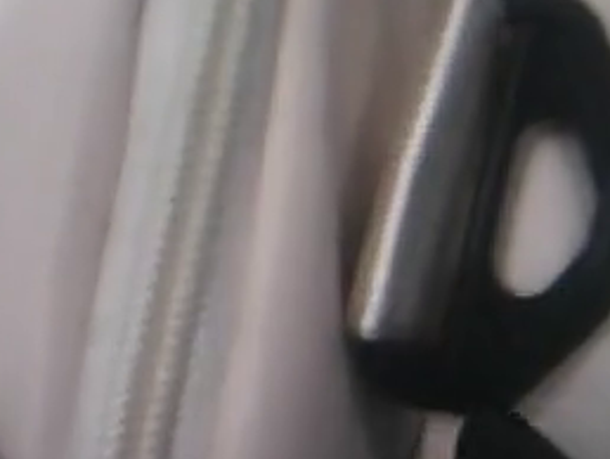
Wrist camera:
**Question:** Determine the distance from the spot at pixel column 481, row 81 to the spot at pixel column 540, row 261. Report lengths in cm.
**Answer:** 2.1 cm

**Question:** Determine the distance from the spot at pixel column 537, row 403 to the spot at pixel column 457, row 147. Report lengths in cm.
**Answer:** 3.3 cm

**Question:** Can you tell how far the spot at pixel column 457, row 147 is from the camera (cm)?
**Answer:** 12.1 cm

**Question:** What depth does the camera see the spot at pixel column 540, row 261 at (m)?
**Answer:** 0.130 m

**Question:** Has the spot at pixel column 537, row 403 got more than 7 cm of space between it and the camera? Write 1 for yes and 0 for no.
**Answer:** 1

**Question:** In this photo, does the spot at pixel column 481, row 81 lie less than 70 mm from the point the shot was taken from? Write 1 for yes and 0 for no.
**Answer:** 0

